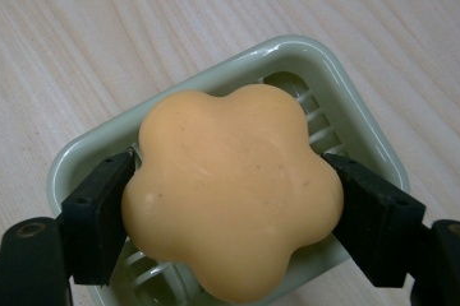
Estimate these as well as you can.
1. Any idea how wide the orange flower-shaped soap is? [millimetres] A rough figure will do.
roughly 58 mm
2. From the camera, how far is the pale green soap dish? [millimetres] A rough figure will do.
Depth: 114 mm.
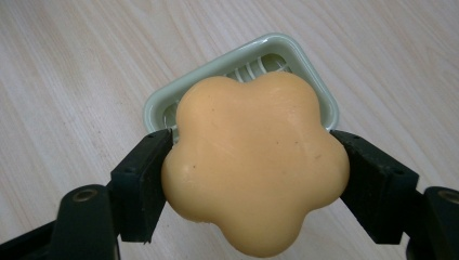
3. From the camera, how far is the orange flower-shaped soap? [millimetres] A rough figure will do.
Depth: 71 mm.
